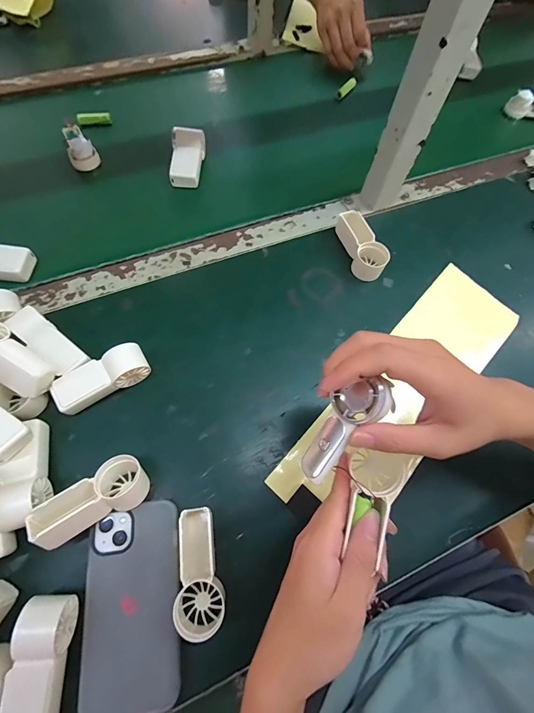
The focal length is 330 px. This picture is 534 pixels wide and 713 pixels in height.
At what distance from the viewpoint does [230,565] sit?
30.6 centimetres

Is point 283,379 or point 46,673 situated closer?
point 46,673

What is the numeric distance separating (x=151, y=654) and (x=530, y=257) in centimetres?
63.9

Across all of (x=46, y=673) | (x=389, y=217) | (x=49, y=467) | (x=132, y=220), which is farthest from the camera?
(x=132, y=220)

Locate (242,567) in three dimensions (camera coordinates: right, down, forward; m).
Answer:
(-0.022, 0.194, 0.306)

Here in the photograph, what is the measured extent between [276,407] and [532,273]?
0.41 metres

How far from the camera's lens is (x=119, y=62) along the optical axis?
23.63 inches

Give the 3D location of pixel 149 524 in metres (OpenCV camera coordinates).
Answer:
(-0.109, 0.155, 0.308)

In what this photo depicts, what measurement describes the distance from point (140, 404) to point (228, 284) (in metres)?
0.18

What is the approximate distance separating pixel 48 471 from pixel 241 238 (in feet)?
1.15

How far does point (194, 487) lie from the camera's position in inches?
12.86

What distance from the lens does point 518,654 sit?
1.028 ft

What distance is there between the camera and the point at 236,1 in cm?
74.5

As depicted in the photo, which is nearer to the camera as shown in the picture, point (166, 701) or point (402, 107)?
point (166, 701)

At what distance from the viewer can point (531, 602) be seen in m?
0.39

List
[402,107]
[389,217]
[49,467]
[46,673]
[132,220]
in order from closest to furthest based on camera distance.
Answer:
[46,673] → [49,467] → [402,107] → [389,217] → [132,220]

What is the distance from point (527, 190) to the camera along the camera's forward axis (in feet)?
1.72

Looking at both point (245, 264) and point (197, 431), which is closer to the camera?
point (197, 431)

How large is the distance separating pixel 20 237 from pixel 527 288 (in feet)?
2.36

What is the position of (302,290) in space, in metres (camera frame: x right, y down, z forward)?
(0.045, -0.084, 0.426)

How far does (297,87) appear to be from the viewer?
64.6cm

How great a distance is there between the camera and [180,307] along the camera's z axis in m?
0.41

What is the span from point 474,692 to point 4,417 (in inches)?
18.49
